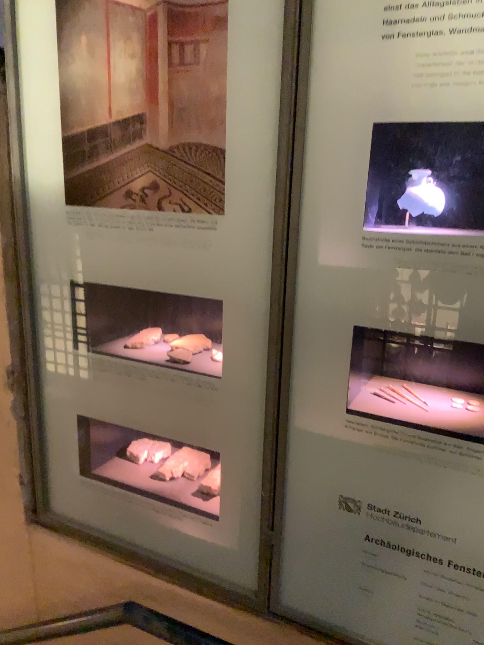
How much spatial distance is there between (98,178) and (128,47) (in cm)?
24

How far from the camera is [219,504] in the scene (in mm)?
1066

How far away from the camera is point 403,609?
92 cm

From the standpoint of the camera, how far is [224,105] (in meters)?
0.89

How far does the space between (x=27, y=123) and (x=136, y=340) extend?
512 millimetres

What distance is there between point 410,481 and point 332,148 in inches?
21.3

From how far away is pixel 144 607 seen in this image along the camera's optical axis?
1181mm

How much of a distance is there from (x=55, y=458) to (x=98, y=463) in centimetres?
10

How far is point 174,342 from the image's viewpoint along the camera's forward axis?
47.9 inches

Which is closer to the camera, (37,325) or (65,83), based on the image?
(65,83)

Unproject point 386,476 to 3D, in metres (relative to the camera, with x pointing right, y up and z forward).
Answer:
(0.24, -0.26, 0.88)

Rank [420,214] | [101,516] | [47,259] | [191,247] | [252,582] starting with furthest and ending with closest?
[101,516], [47,259], [252,582], [191,247], [420,214]

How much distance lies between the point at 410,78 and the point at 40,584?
137cm

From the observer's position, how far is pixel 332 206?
2.73 ft

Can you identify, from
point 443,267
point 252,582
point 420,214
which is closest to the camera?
point 443,267

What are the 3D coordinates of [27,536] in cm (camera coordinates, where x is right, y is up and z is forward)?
(-52, -54, 132)

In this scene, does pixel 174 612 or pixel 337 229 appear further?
pixel 174 612

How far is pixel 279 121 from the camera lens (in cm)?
83

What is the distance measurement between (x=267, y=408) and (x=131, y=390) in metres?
0.32

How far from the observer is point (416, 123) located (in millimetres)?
754

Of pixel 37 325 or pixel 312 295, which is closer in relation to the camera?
pixel 312 295

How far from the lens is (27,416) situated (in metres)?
1.24

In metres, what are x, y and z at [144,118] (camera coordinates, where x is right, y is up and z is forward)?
(-0.17, 0.35, 0.96)
